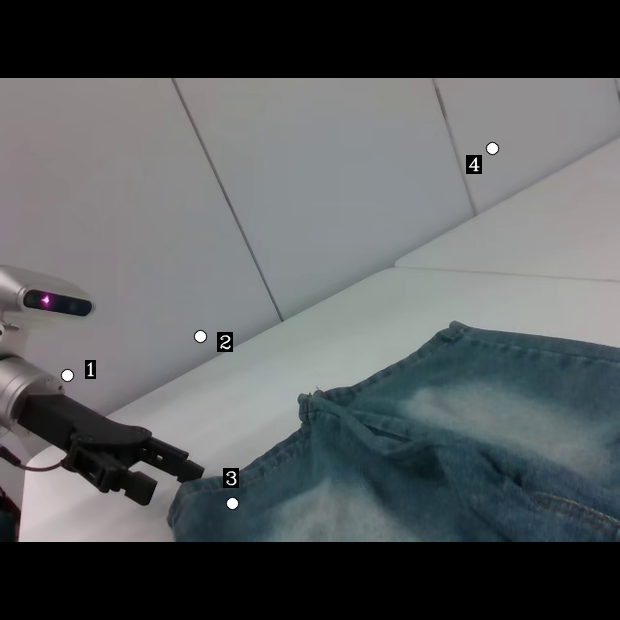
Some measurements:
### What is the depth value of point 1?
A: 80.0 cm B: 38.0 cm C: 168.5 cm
A

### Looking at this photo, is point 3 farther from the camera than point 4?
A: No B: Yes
A

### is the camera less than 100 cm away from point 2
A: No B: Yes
B

